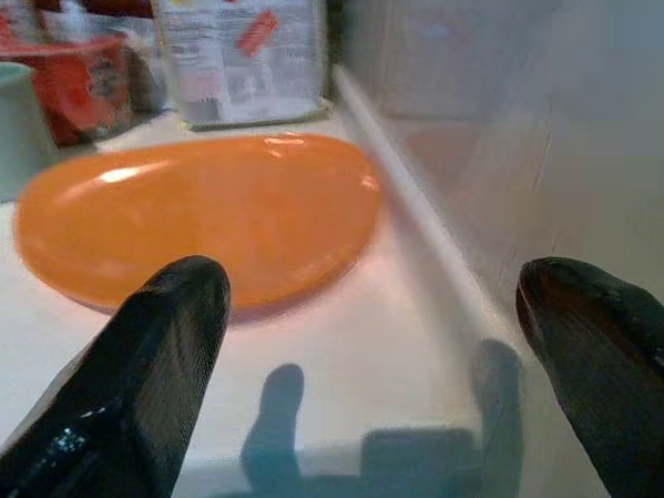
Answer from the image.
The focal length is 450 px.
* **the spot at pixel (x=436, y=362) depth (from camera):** 7.1 inches
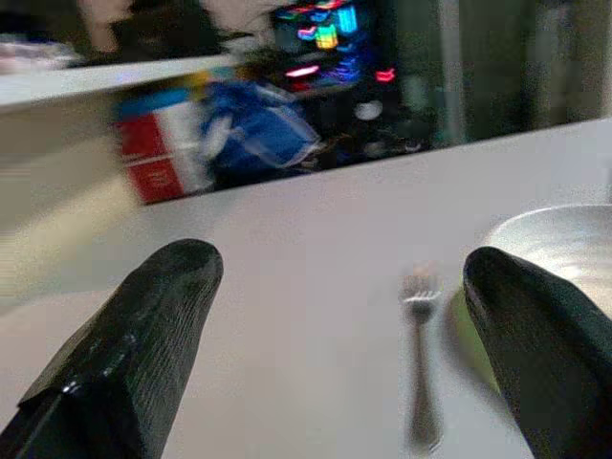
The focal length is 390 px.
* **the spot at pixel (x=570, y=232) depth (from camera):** 12.7 inches
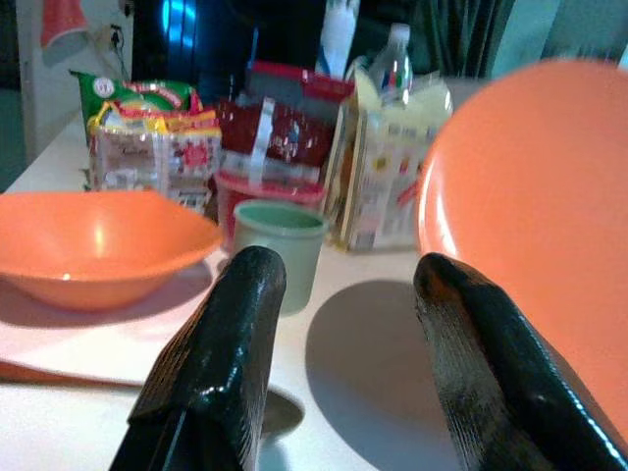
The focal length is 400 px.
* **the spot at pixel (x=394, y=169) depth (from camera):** 19.9 inches
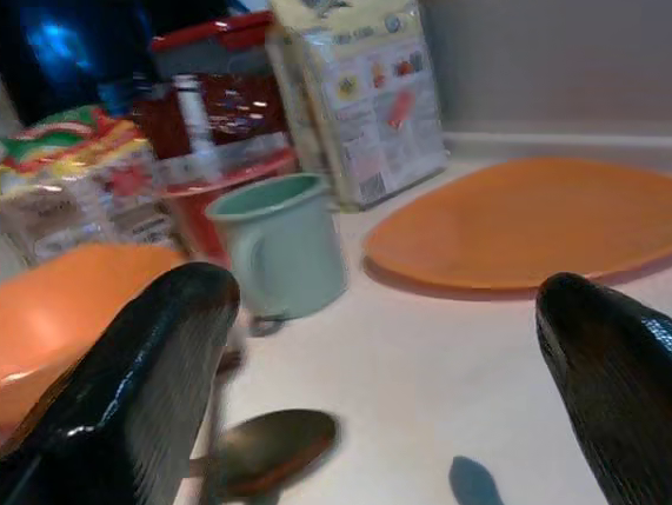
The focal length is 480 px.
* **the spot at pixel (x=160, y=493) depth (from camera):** 2.8 inches
